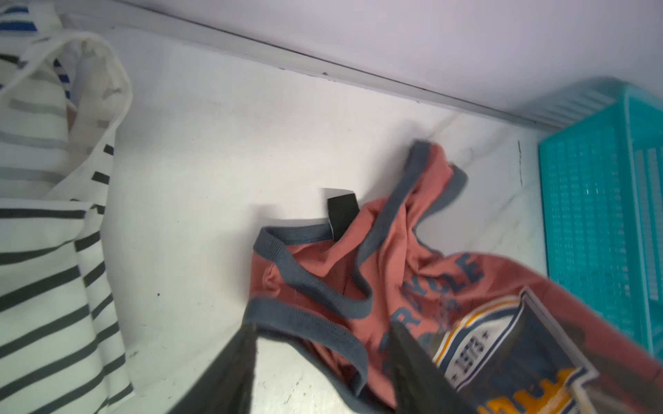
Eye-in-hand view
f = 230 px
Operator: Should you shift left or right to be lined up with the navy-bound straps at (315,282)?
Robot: Left.
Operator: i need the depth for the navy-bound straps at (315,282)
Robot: 19.1 cm.
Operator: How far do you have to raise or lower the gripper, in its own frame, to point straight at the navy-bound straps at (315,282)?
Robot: Down 5.2 cm.
